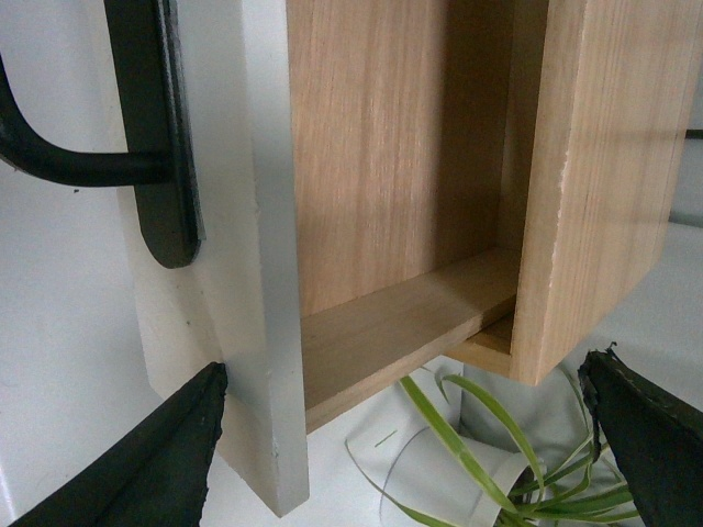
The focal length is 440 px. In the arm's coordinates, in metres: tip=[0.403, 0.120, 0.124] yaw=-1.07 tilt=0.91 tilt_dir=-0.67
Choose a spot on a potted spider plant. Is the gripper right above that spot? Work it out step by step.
Potted spider plant: at (447, 480)
Where the gripper would land: (72, 253)
Error right in the picture ≈ 0.294 m
Error up in the picture ≈ -0.267 m
Picture right, in the arm's axes = (cos(yaw), sin(yaw)) = (cos(-1.07), sin(-1.07)) = (0.480, -0.877)
Picture up, in the arm's axes = (-sin(yaw), cos(yaw)) = (0.877, 0.480)
Move = error right · picture right + error up · picture up = 0.294 · (0.480, -0.877) + (-0.267) · (0.877, 0.480) = (-0.093, -0.386) m
Target = tip + move = (0.403, 0.120) + (-0.093, -0.386) = (0.310, -0.266) m
Length of the move = √((-0.093)² + (-0.386)²) = 0.397 m
Lined up (within 0.02 m)? 0.397 ≥ 0.02, so no
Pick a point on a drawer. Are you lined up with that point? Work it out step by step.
Drawer: at (428, 172)
Where the gripper would land: (72, 253)
Error right in the picture ≈ 0.124 m
Error up in the picture ≈ 0.045 m
Picture right, in the arm's axes = (cos(yaw), sin(yaw)) = (cos(-1.07), sin(-1.07)) = (0.480, -0.877)
Picture up, in the arm's axes = (-sin(yaw), cos(yaw)) = (0.877, 0.480)
Move = error right · picture right + error up · picture up = 0.124 · (0.480, -0.877) + 0.045 · (0.877, 0.480) = (0.099, -0.087) m
Target = tip + move = (0.403, 0.120) + (0.099, -0.087) = (0.502, 0.033) m
Length of the move = √(0.099² + (-0.087)²) = 0.132 m
Lined up (within 0.02 m)? 0.132 ≥ 0.02, so no
